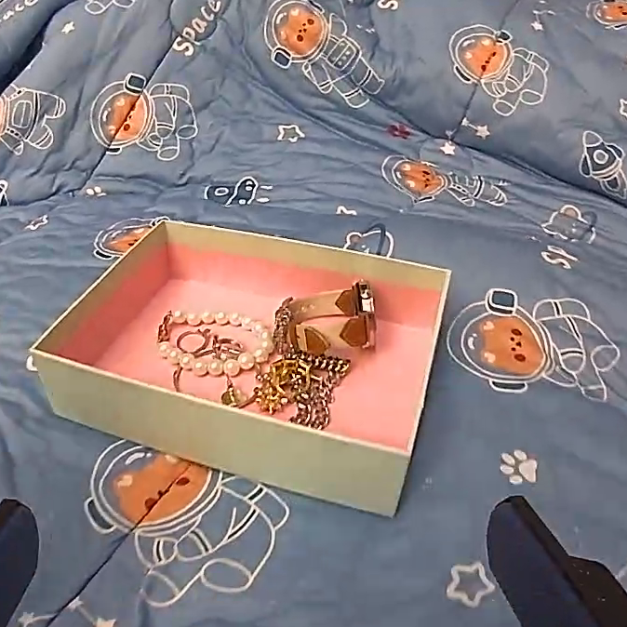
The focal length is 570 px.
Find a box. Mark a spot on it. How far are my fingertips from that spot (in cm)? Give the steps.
Where the fingertips would meet: pixel (264, 495), depth: about 12.9 cm
Box: pixel (224, 432), depth: about 25.8 cm
Ahead = object depth - fingertip depth = 25.8 - 12.9 = 12.9 cm
Right of the fingertips: about -1.7 cm
Down from the fingertips: about 0.6 cm
Distance = sqrt(ahead^2 + right^2 + down^2) = sqrt(12.9^2 + (-1.7)^2 + 0.6^2) = 13.0 cm
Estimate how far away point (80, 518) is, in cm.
25.6
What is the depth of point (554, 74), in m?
0.454
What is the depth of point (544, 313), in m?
0.341
